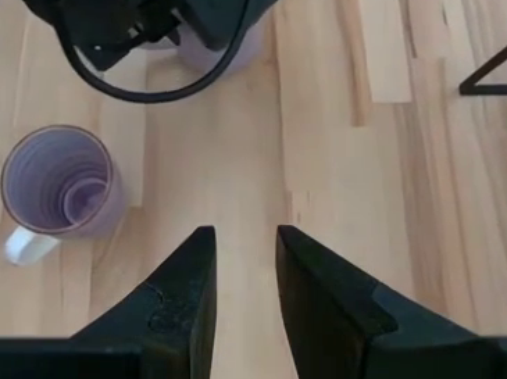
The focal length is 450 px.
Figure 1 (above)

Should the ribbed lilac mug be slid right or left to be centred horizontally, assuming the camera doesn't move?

right

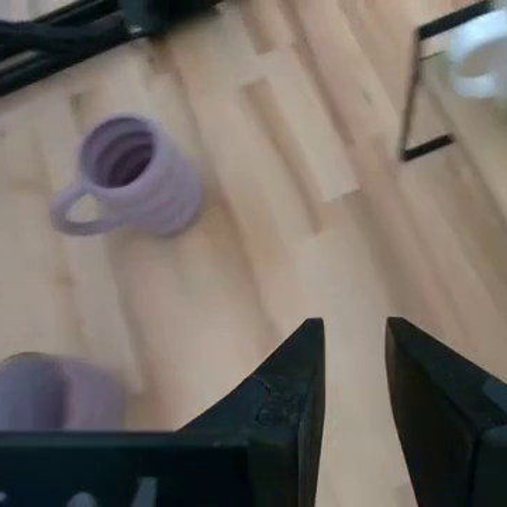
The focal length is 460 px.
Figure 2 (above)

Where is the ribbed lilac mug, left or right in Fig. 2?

left

